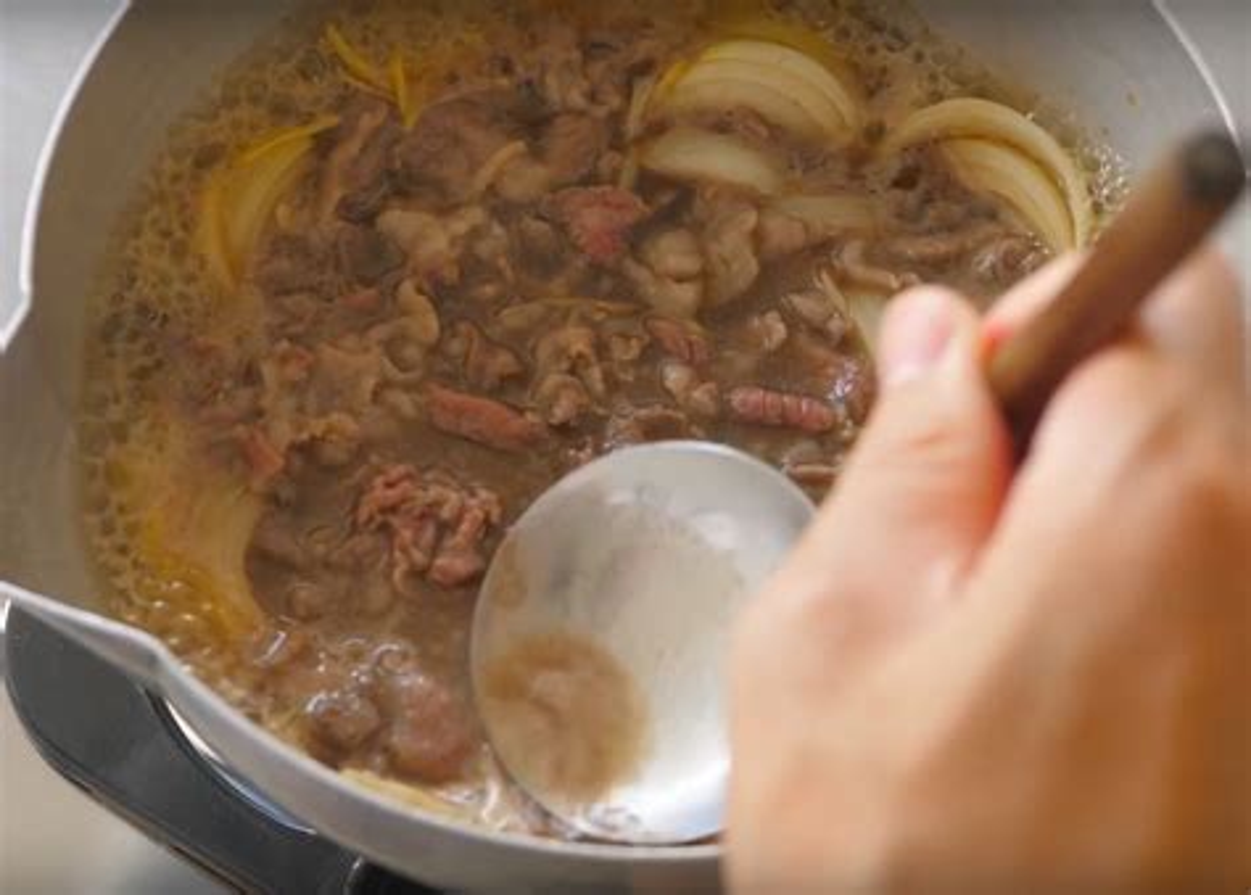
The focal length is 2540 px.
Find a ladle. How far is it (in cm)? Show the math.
Position in the image: (711, 545)
Edge pixels: (494, 745), (1239, 154)
Span in pixels = √((1239 - 494)² + (745 - 154)²) = 951 px
Physical span ≈ 21.9 cm
Depth = focal length · physical span / span in pixels = 2540 · 21.9 / 951 = 58.5 cm
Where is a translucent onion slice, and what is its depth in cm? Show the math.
Position in the image: (191, 526)
Edge pixels: (146, 434), (244, 632)
Span in pixels = √((244 - 146)² + (632 - 434)²) = 221 px
Physical span ≈ 5.4 cm
Depth = focal length · physical span / span in pixels = 2540 · 5.4 / 221 = 62.1 cm
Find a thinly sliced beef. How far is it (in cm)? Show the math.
Position in the image: (428, 524)
Edge pixels: (365, 489), (484, 555)
Span in pixels = √((484 - 365)² + (555 - 489)²) = 136 px
Physical span ≈ 3.3 cm
Depth = focal length · physical span / span in pixels = 2540 · 3.3 / 136 = 61.6 cm
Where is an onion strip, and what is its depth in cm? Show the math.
Position in the image: (1009, 135)
Edge pixels: (922, 109), (1088, 191)
Span in pixels = √((1088 - 922)² + (191 - 109)²) = 185 px
Physical span ≈ 4.8 cm
Depth = focal length · physical span / span in pixels = 2540 · 4.8 / 185 = 65.9 cm
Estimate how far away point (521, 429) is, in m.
0.624
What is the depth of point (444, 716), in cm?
59.5
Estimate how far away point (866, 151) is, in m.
0.672
